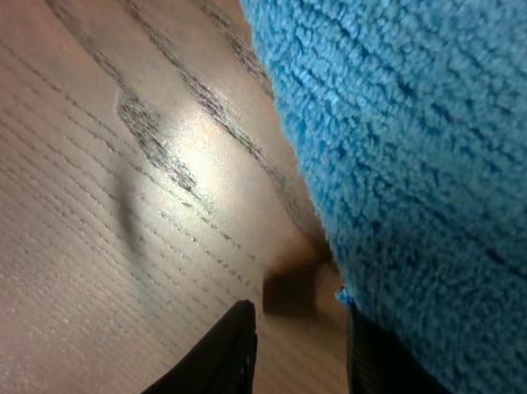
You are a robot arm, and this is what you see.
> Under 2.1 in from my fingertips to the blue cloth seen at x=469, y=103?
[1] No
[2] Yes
1
